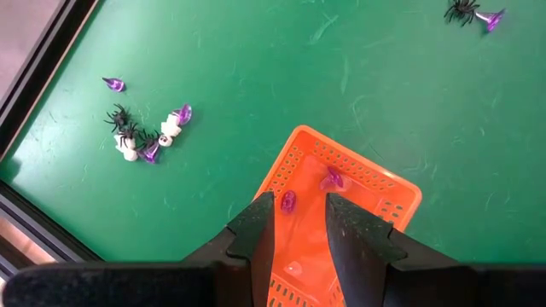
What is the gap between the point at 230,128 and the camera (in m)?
0.301

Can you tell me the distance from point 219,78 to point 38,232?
10.61 inches

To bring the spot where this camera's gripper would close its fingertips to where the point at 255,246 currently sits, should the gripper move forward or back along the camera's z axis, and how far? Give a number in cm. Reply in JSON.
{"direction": "back", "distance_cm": 4.6}

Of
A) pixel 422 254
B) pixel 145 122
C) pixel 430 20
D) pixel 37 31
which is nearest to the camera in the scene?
pixel 422 254

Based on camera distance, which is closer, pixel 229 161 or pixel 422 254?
pixel 422 254

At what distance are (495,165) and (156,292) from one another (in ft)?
1.022

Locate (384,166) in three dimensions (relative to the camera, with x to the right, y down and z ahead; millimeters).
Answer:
(107, 10, 272)

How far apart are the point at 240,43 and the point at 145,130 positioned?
14.7 centimetres

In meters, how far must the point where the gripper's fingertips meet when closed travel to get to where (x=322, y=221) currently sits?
0.174

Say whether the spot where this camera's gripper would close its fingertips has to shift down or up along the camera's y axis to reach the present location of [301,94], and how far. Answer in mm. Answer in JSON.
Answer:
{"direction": "up", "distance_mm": 84}

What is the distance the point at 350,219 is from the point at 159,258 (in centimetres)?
28.2

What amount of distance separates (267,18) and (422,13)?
16.2 centimetres

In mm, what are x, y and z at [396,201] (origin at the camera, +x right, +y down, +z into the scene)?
(104, 39, 236)

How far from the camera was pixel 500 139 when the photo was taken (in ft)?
0.842

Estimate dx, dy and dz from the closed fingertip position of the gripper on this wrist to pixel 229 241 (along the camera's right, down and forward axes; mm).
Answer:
(-21, 2, -43)

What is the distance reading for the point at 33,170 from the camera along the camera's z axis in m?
0.337

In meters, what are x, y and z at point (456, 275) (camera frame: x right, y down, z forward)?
(0.027, 0.018, 0.040)

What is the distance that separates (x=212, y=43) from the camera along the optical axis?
314 mm

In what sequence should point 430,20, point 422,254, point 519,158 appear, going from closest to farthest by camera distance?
point 422,254, point 519,158, point 430,20

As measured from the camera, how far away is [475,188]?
0.256m

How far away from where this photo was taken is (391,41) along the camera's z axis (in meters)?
0.282

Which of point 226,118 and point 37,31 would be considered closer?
point 226,118

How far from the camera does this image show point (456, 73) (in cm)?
26.8

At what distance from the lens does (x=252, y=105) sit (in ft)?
0.983

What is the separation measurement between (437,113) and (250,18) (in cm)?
22.2

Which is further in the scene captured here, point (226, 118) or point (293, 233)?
point (226, 118)

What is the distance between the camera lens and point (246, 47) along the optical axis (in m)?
0.307
